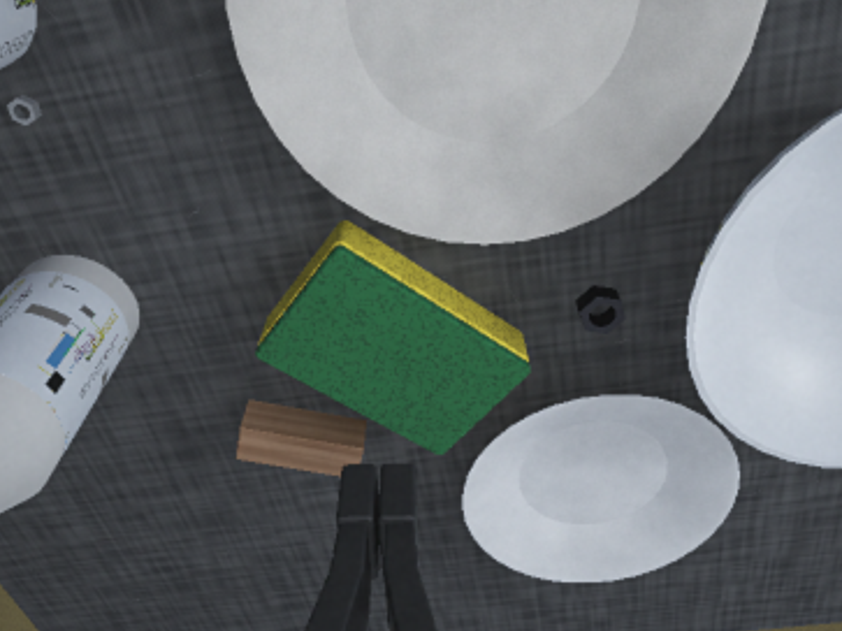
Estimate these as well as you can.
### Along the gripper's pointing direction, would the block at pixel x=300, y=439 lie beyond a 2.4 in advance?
yes

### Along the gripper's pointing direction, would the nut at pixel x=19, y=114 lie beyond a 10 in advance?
no

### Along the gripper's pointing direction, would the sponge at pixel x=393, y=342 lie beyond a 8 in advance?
no

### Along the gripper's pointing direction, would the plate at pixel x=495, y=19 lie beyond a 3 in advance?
yes

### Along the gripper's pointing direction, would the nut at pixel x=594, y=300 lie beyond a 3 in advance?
yes

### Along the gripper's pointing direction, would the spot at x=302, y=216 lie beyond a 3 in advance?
yes

